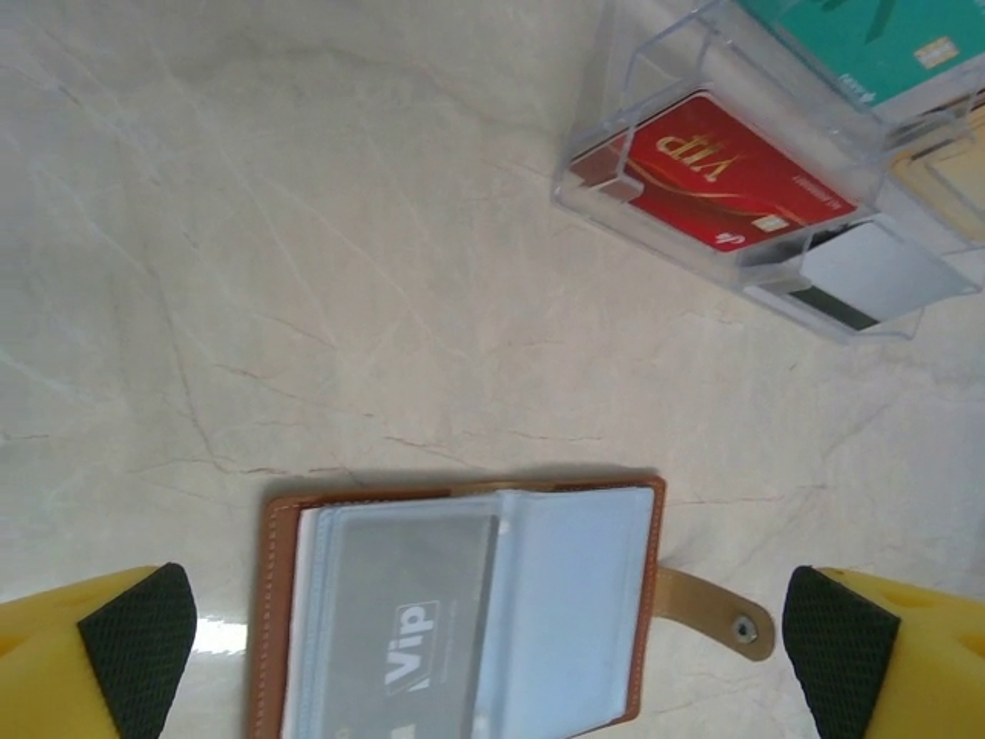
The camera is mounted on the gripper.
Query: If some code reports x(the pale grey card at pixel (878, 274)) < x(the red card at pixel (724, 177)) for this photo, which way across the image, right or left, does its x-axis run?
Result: left
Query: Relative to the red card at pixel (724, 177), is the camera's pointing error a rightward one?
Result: no
